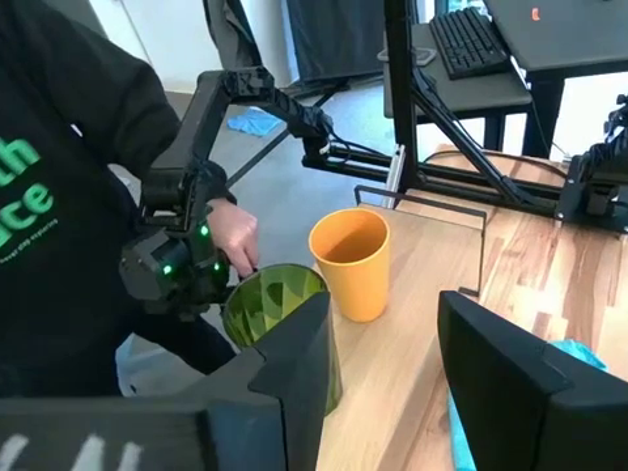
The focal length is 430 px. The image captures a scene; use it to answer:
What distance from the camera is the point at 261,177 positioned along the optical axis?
2742 millimetres

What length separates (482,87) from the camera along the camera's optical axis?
1.069 m

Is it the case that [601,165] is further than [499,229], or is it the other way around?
[499,229]

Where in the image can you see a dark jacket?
[13,196]

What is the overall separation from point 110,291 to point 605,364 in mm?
732

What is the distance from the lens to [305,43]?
10.931 feet

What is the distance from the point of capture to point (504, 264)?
0.716 m

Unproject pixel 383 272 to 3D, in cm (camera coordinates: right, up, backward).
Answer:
(7.7, -4.1, -45.9)

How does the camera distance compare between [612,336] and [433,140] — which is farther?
[433,140]

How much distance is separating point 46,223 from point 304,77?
10.450 ft

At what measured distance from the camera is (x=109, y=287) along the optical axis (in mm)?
693

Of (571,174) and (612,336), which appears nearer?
(612,336)

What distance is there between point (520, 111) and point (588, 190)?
1.300 ft

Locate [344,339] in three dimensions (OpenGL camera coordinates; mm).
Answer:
(38, -123, -504)

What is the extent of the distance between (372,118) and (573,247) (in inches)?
95.25

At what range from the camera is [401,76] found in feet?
2.404

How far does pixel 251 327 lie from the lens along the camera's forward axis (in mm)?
377

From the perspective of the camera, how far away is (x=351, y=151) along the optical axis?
1006 millimetres
